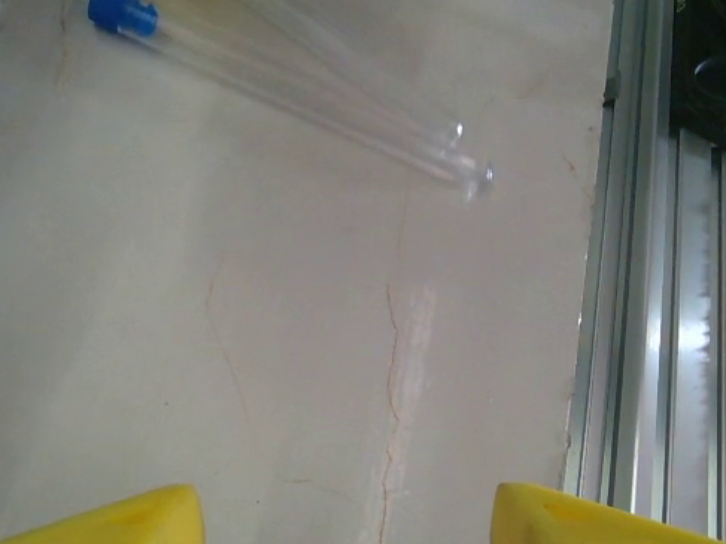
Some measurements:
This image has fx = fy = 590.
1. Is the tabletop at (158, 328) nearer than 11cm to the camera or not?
no
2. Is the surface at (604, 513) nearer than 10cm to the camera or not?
yes
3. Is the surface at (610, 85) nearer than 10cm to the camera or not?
no
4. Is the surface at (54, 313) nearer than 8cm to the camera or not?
no
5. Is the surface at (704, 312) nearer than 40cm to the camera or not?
yes
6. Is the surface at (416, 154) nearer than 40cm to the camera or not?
yes
